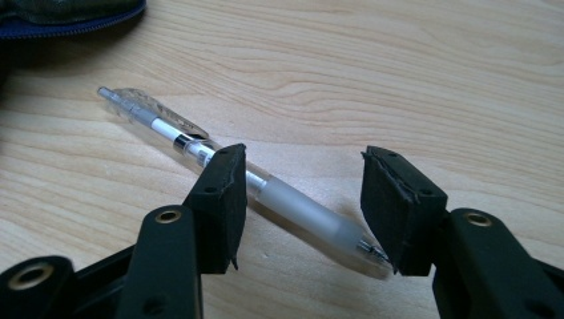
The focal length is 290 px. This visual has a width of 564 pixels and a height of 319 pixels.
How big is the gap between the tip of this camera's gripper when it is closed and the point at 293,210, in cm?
1.4

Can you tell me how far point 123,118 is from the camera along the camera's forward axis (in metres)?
0.137

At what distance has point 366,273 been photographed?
10.4 centimetres

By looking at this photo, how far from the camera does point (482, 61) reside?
0.160 metres

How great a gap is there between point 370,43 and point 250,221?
0.124 meters

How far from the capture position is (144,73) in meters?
0.152

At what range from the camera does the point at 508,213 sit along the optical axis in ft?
0.379

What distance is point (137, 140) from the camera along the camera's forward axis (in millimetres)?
131

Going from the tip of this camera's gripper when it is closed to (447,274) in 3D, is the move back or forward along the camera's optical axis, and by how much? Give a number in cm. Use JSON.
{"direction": "back", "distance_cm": 4.7}

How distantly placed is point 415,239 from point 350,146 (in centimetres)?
6.5

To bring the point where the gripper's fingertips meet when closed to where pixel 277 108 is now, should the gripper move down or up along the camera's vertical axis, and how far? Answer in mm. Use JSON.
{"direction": "up", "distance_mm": 31}

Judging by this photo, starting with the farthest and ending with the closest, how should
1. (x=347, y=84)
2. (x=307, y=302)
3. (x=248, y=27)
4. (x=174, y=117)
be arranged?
(x=248, y=27) > (x=347, y=84) > (x=174, y=117) > (x=307, y=302)

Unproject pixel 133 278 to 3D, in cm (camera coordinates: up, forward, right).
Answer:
(-2.1, 5.0, -2.6)

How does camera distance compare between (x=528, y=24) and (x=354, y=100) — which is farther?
(x=528, y=24)

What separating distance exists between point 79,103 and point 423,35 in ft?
0.632

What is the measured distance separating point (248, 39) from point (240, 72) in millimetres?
27

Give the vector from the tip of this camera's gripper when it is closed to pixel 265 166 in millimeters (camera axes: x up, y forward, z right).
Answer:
(3, 13, -16)

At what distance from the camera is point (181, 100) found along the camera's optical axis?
5.65 inches

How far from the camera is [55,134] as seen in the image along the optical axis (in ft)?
0.434

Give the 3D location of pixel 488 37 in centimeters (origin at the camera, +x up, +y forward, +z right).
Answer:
(7.2, 17.1, 12.3)

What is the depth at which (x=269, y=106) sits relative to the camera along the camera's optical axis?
0.142 meters

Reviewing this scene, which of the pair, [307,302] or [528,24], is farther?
[528,24]

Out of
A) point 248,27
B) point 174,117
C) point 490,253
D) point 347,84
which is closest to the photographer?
point 490,253

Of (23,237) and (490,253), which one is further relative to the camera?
(23,237)

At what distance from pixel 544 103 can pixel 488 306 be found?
14.9cm

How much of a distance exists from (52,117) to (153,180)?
65mm

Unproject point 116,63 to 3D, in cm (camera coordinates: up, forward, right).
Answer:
(5.2, 15.6, -9.0)
